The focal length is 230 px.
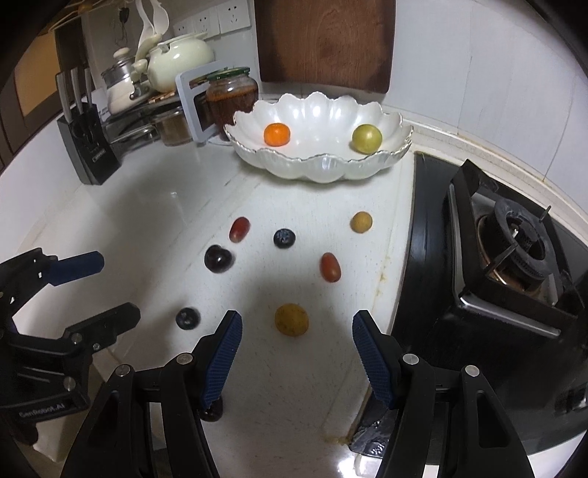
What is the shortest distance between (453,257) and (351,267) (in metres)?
0.117

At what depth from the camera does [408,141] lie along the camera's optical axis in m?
0.235

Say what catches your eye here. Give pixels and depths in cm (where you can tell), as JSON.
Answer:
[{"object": "smaller yellow fruit", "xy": [361, 221], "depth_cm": 22.9}, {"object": "white scalloped bowl", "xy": [323, 169], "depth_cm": 23.1}, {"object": "dark fruit", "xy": [211, 414], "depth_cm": 12.5}, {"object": "gas stove", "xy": [507, 250]}]

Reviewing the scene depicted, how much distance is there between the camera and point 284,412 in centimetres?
14.0

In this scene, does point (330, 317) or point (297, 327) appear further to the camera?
point (330, 317)

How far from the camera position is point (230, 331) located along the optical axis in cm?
9.8

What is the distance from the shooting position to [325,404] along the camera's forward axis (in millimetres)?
143

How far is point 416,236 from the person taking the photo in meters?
0.229

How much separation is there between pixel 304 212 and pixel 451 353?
0.712ft

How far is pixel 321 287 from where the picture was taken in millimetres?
204

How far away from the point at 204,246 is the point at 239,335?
161 mm

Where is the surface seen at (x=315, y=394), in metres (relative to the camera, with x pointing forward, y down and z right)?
(0.148, 0.107, 0.014)

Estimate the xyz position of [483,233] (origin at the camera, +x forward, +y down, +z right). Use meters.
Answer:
(0.212, -0.024, 0.232)

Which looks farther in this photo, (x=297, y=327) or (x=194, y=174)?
(x=194, y=174)

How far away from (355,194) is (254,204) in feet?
0.423

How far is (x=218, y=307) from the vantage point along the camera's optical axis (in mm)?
197

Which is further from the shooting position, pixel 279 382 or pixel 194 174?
pixel 194 174

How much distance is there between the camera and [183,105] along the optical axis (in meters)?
0.317
